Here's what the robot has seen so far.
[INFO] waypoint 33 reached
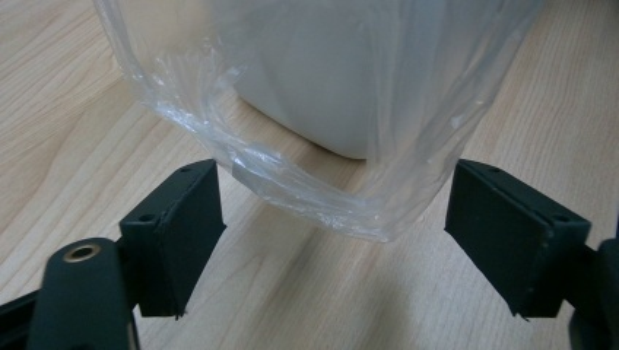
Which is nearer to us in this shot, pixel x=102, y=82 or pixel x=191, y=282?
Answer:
Pixel x=191, y=282.
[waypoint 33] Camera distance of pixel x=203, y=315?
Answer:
Approx. 121 mm.
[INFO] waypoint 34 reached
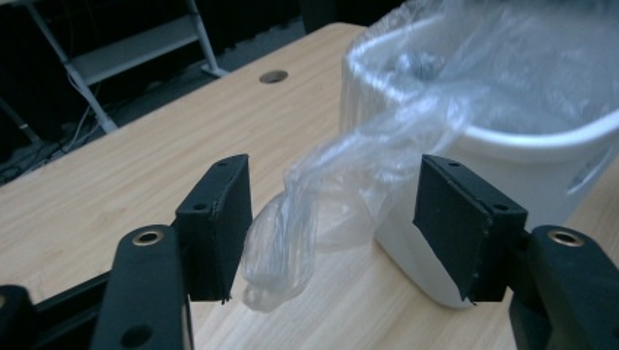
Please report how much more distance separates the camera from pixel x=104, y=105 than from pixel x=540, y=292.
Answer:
Approx. 1886 mm.
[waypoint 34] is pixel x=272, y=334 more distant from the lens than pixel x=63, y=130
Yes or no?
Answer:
No.
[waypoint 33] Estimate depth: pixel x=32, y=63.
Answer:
Approx. 200 mm.
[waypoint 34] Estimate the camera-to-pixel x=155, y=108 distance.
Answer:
Approx. 1911 mm.
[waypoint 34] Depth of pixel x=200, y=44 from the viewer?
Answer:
Approx. 2055 mm.
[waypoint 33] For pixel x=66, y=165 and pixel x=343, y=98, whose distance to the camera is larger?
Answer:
Pixel x=66, y=165.
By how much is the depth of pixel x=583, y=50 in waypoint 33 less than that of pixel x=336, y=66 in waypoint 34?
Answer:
334 mm.
